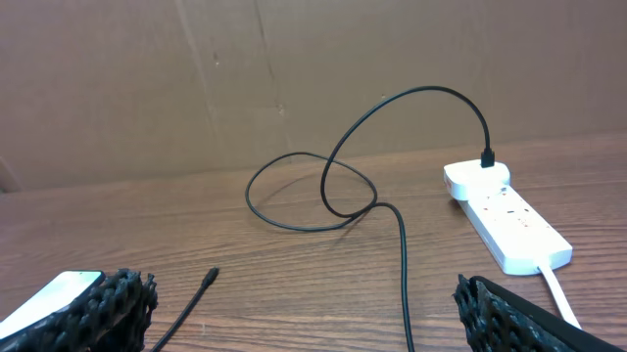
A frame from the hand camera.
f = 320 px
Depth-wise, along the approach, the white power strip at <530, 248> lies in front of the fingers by 6.9 inches.
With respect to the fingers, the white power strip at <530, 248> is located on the right.
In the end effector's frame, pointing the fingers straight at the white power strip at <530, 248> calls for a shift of 8.2 inches right and 4.7 inches down.
